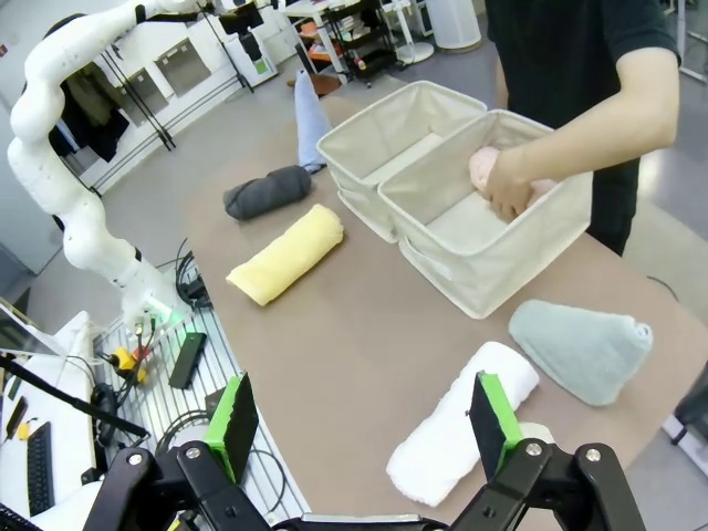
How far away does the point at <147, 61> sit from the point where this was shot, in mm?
About 3333 mm from the camera.
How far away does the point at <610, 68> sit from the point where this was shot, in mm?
About 500 mm from the camera.
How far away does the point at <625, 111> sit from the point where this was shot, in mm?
About 371 mm from the camera.
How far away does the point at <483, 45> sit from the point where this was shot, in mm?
About 2907 mm from the camera.
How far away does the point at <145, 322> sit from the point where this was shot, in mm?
About 991 mm from the camera.
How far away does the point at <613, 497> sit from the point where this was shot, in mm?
About 66 mm from the camera.
